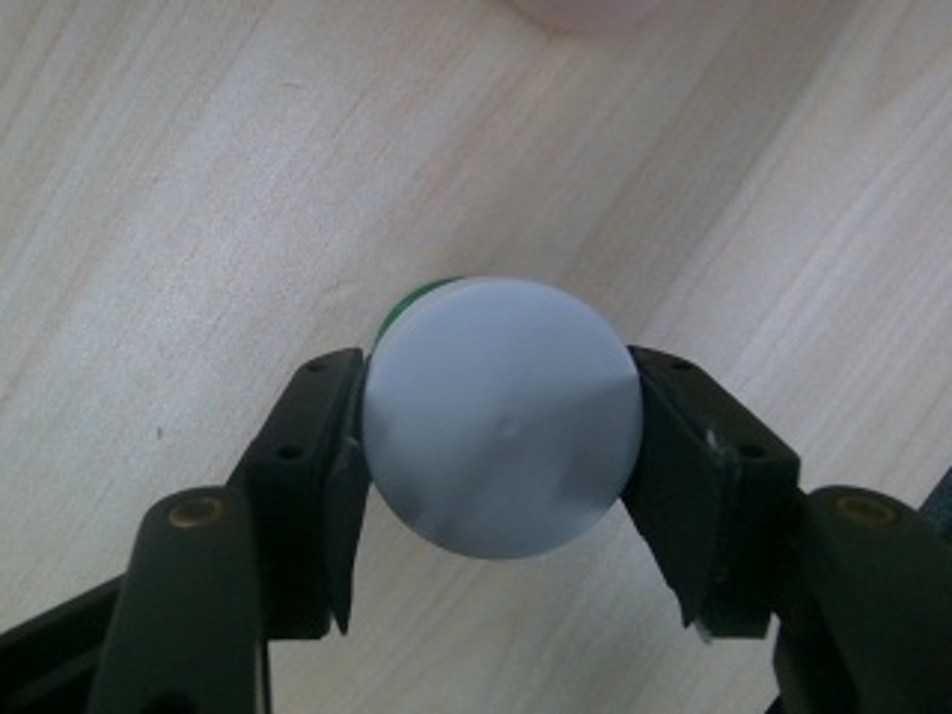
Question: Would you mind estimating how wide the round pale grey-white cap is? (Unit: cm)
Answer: The width of the round pale grey-white cap is 3.9 cm.

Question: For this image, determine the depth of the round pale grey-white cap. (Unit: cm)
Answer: The image puts the round pale grey-white cap at a depth of 8.9 cm.

